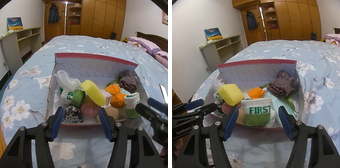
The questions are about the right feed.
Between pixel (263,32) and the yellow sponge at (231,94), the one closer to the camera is the yellow sponge at (231,94).
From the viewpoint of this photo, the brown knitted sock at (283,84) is 18.5cm away.
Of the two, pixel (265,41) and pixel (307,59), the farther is pixel (265,41).
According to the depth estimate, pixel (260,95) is 19.6cm from the camera.
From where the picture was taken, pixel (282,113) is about 9.4cm away.
